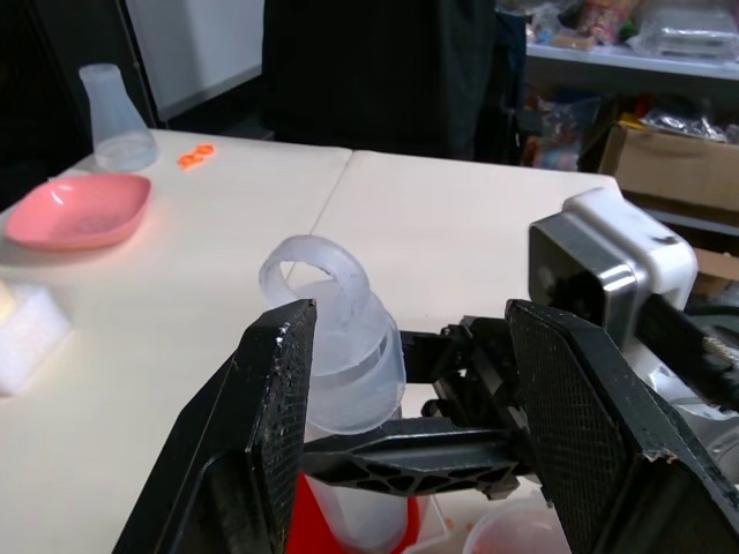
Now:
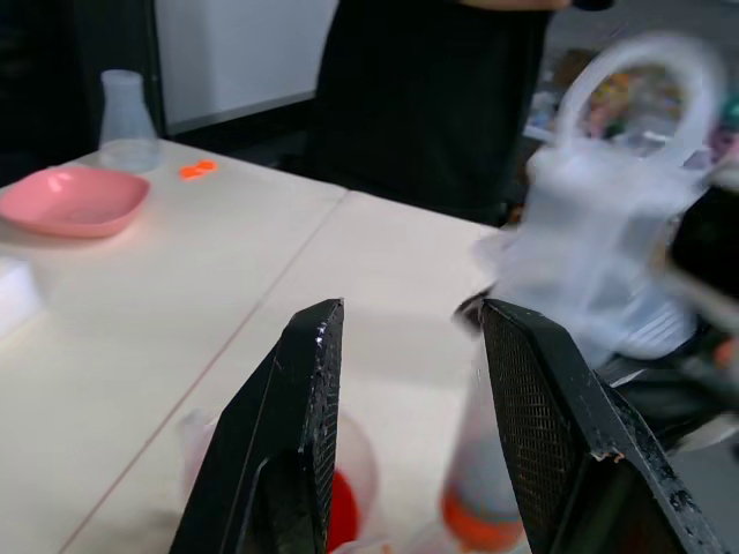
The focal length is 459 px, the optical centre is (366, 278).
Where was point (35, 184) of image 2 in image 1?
[38, 200]
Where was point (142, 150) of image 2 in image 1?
[137, 145]
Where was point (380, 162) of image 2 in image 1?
[382, 115]
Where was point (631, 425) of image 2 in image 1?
on the gripper
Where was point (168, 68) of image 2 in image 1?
[147, 51]
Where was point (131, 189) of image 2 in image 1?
[133, 189]
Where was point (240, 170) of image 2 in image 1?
[240, 148]
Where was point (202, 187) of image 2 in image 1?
[204, 174]
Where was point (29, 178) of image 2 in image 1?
[31, 195]
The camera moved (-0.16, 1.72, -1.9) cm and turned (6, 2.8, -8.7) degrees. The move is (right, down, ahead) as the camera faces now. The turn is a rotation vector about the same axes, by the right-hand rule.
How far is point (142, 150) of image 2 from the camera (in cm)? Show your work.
In image 1: (137, 145)
Lens distortion: small
Without the rotation = (137, 145) rotated by (-6, -2.8, 8.7) degrees = (135, 159)
Parallax in y = 159 - 150 = 9 px, too small to triangulate
Depth ≈ 66.3 cm
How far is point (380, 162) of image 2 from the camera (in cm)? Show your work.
In image 1: (382, 115)
Lens distortion: small
Without the rotation = (382, 115) rotated by (-6, -2.8, 8.7) degrees = (380, 170)
Parallax in y = 170 - 162 = 8 px, too small to triangulate
Depth ≈ 82.3 cm
